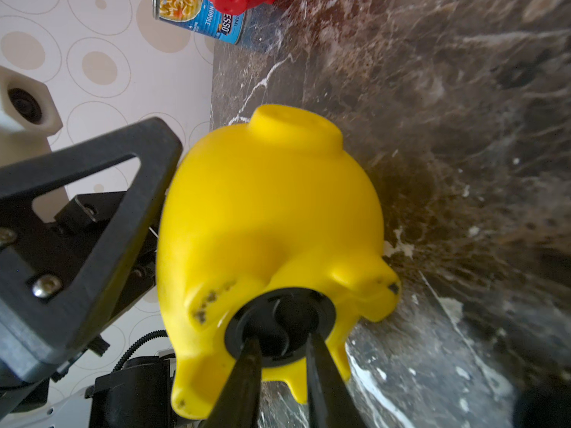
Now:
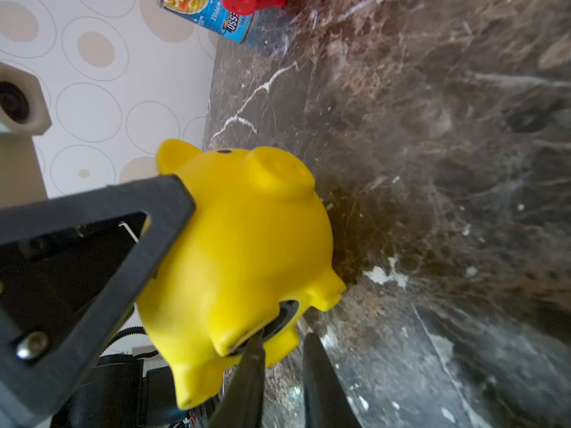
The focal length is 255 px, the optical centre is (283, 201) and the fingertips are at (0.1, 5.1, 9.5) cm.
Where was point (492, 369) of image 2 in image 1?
[501, 322]
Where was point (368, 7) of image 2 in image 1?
out of view
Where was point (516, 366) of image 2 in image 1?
[524, 316]
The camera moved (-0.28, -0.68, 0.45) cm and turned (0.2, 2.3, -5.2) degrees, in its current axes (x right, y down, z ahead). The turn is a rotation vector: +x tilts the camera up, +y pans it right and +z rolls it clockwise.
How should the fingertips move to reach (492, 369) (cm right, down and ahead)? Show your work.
In image 1: (501, 322)
Lens distortion: small, but non-square pixels can throw off triangulation
Depth ≈ 8.2 cm
Right of the camera ≈ 6.8 cm
Down from the camera ≈ 5.1 cm
From the fingertips = (right, down, depth) − fingertips = (6.8, 5.1, 8.2) − (0.1, 5.1, 9.5) = (6.7, 0.0, -1.3) cm
Would the fingertips close on that exact spot? no
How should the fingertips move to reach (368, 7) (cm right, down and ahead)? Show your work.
In image 1: out of view, so can't triangulate
Depth ≈ 15.1 cm
Right of the camera ≈ 5.0 cm
Down from the camera ≈ -10.8 cm
From the fingertips = (right, down, depth) − fingertips = (5.0, -10.8, 15.1) − (0.1, 5.1, 9.5) = (4.9, -15.9, 5.6) cm
Would the fingertips close on that exact spot? no
